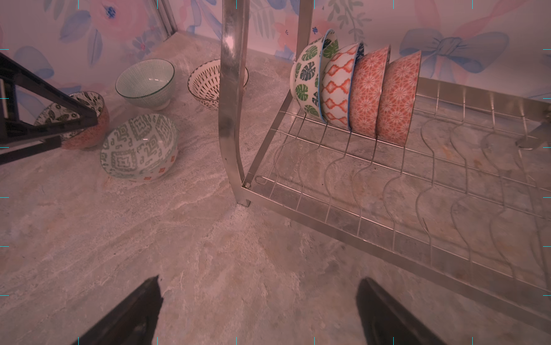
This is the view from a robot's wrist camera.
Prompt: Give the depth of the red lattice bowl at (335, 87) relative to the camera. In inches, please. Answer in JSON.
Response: {"result_in": 11.1}

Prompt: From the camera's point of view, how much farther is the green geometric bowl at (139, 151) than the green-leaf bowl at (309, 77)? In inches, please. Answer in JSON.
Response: {"result_in": 2.6}

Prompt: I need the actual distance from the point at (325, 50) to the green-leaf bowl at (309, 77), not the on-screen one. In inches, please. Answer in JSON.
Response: {"result_in": 3.0}

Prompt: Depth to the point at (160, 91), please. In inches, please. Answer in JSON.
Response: {"result_in": 14.5}

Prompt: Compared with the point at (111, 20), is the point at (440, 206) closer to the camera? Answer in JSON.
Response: {"result": true}

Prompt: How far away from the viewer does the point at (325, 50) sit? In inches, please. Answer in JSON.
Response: {"result_in": 12.8}

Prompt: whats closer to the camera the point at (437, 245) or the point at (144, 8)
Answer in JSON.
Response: {"result": "point at (437, 245)"}

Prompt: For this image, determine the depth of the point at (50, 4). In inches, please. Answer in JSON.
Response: {"result_in": 14.9}

